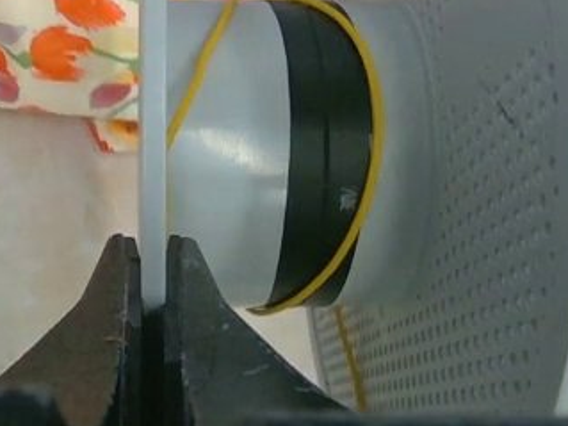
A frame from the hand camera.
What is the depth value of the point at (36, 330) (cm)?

40.2cm

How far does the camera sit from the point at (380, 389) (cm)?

19.4cm

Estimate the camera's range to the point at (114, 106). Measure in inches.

15.6in

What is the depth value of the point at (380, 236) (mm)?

175mm

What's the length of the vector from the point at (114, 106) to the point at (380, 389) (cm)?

25.1cm

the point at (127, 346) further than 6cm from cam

Yes

